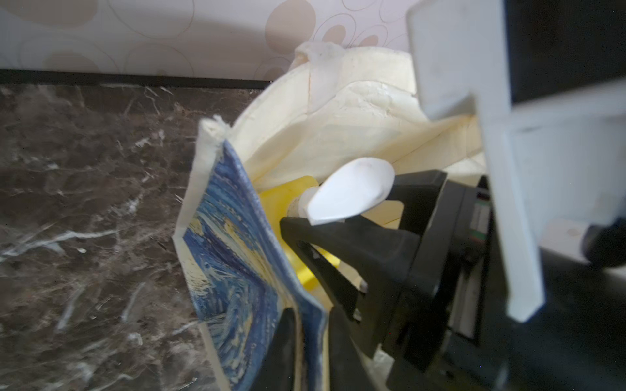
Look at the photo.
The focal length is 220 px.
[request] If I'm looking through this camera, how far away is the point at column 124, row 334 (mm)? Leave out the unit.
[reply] 251
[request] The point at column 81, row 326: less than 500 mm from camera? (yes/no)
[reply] yes
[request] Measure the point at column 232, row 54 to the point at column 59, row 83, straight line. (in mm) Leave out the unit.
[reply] 253
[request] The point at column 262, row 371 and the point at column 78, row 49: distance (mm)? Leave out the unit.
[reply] 469
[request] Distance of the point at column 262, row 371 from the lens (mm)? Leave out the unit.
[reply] 63
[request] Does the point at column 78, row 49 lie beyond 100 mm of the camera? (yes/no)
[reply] yes
